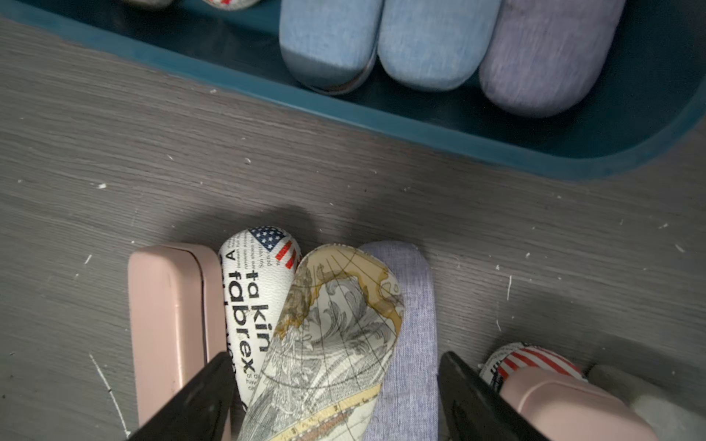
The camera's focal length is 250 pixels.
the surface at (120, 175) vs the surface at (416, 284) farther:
The surface at (120, 175)
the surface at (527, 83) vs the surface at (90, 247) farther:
The surface at (90, 247)
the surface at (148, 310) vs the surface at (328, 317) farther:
The surface at (148, 310)
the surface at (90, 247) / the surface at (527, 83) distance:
0.32 meters
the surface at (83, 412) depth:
0.21 meters
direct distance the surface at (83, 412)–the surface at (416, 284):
0.30 meters
